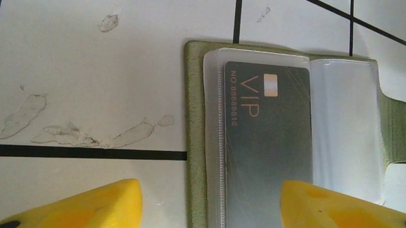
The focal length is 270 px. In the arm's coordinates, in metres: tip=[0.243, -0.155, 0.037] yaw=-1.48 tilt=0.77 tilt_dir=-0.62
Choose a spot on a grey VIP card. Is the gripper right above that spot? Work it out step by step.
Grey VIP card: pixel (269, 155)
Where the gripper would land: (173, 177)
Offset right in the picture ≈ 0.045 m
Offset up in the picture ≈ 0.008 m
Picture right, in the arm's axes = (cos(yaw), sin(yaw)) = (cos(-1.48), sin(-1.48)) = (0.091, -0.996)
Picture up, in the arm's axes = (-sin(yaw), cos(yaw)) = (0.996, 0.091)
Move = offset right * picture right + offset up * picture up = 0.045 * (0.091, -0.996) + 0.008 * (0.996, 0.091) = (0.012, -0.044) m
Goal = tip + move = (0.243, -0.155) + (0.012, -0.044) = (0.255, -0.199) m
Length of the move = sqrt(0.012^2 + (-0.044)^2) = 0.046 m
Lined up (within 0.02 m)? 0.046 >= 0.02, so no
